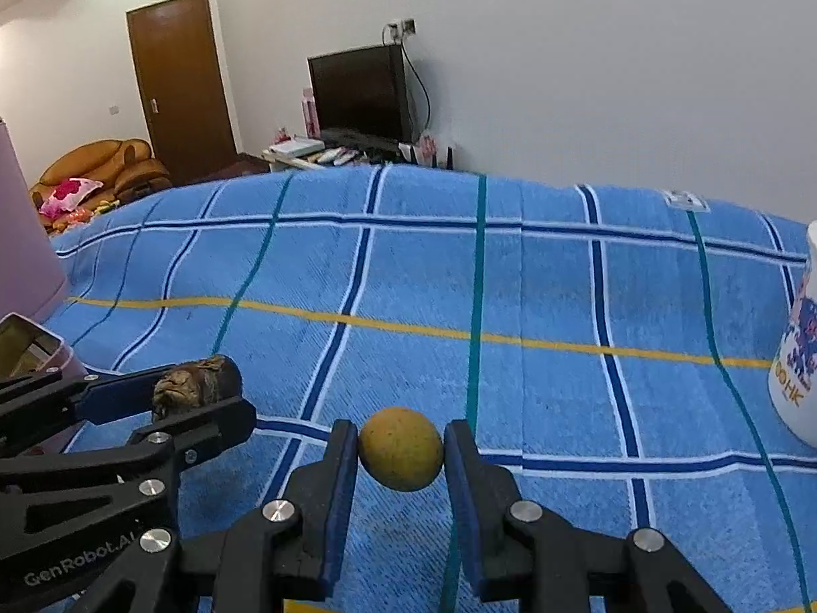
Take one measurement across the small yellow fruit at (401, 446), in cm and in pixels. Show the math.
True size: about 2.6 cm
Opposite edges: (401, 406), (401, 491)
Size in pixels = 491 - 406 = 85 px
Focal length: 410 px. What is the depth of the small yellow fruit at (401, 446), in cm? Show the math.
Distance = focal length * true size / size in pixels = 410 * 2.6 / 85 = 12.5 cm
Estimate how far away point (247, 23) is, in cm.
256.6
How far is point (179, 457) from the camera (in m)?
0.115
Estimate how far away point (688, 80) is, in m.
0.719
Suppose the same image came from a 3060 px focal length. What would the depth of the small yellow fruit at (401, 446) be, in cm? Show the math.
Distance = focal length * true size / size in pixels = 3060 * 2.6 / 85 = 93.6 cm
